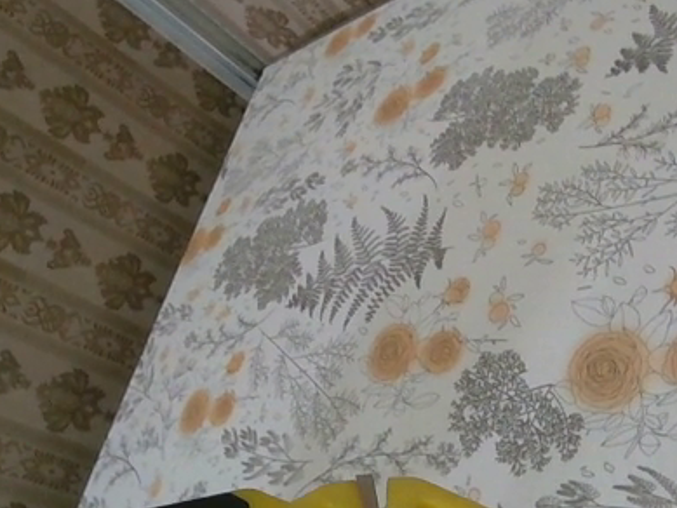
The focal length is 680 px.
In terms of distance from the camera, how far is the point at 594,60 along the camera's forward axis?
42.7 cm

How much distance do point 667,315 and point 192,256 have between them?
517 mm

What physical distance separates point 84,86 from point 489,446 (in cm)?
63.4

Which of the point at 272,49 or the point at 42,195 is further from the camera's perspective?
the point at 272,49

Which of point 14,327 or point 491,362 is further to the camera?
point 14,327

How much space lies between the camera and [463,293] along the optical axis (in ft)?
1.34

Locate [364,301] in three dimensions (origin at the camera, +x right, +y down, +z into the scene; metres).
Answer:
(0.019, 0.033, 0.476)

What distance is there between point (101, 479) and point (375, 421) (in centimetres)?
33.9

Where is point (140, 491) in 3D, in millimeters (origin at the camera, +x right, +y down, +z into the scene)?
(-165, 198, 569)

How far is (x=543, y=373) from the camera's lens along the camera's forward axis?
0.34 m

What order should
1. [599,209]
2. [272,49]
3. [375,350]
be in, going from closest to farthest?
[599,209] < [375,350] < [272,49]

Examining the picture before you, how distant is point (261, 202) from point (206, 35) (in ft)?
1.01

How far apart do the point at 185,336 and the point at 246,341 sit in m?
0.11

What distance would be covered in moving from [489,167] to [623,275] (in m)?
0.14

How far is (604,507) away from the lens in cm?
28.6

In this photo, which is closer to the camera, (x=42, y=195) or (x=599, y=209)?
(x=599, y=209)

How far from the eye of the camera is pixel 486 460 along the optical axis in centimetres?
34.1

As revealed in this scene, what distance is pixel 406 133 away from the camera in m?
0.54

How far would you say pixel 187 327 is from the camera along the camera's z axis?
651mm

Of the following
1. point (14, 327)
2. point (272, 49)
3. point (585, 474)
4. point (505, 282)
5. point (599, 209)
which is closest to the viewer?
point (585, 474)

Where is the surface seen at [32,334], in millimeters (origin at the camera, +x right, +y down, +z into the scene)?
(-315, 83, 708)

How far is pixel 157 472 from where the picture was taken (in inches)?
22.19

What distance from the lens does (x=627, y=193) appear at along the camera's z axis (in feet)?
1.17
